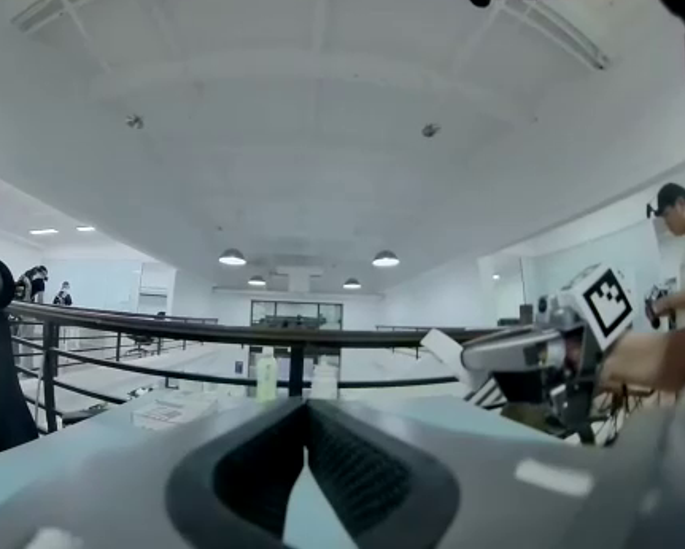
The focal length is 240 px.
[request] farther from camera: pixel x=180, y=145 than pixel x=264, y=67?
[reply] yes
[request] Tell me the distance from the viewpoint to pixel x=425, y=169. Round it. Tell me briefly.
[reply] The camera is 3.7 metres from pixel x=425, y=169.
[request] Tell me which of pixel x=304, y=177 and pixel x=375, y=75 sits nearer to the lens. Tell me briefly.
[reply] Should be pixel x=375, y=75.
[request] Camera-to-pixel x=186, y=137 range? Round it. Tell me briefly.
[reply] Close to 2.7 metres.
